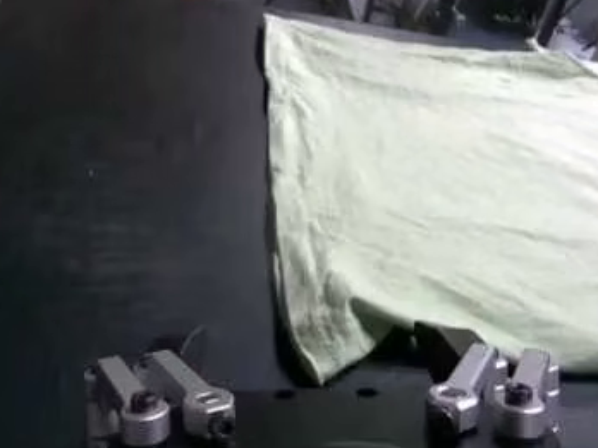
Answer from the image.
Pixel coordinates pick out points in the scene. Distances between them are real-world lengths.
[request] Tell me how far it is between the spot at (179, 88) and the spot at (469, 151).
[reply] 22.9 cm.
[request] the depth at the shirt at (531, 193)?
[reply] 39.7 cm.
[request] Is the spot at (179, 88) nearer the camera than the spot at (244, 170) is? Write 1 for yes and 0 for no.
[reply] 0
